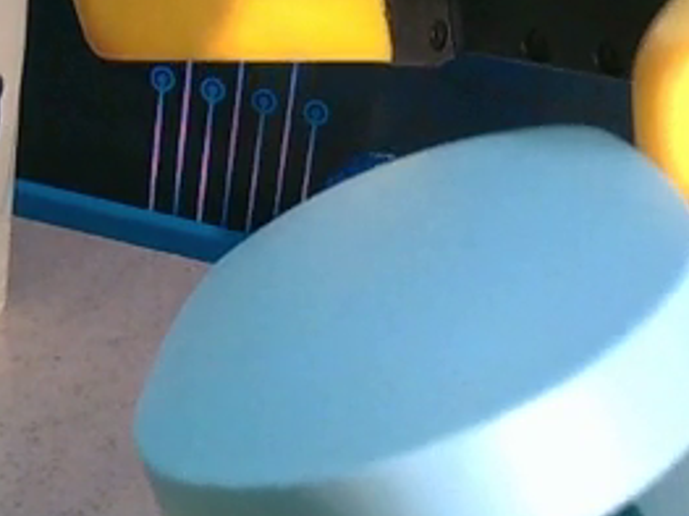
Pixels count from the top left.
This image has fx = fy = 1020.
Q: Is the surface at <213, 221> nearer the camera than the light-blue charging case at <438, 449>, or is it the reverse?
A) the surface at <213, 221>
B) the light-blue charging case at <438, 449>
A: B
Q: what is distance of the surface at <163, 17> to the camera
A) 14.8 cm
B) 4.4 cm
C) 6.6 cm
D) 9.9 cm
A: A
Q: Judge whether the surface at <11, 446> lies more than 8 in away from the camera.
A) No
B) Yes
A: B
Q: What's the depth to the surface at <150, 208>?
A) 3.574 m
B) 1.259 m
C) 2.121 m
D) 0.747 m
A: D
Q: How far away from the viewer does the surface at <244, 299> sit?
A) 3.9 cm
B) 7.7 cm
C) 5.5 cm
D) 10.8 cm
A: B
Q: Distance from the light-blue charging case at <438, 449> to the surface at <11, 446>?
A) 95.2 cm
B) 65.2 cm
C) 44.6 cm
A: C
